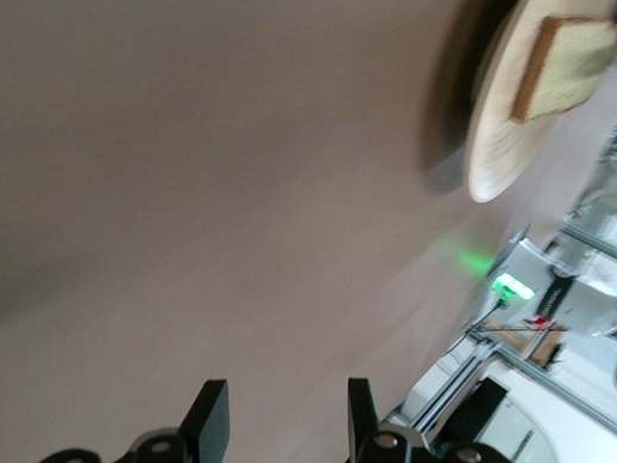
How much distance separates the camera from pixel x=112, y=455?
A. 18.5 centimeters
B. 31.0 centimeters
B
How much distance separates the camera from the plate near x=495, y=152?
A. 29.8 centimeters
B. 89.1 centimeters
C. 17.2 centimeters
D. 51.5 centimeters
D
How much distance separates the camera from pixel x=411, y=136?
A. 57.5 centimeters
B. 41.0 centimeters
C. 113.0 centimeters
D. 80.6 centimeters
B
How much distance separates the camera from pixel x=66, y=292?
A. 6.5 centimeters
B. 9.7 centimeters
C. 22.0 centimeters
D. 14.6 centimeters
C
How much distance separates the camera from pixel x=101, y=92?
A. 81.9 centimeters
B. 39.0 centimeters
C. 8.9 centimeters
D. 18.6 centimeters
D
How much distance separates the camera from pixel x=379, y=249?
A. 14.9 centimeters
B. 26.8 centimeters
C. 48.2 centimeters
C
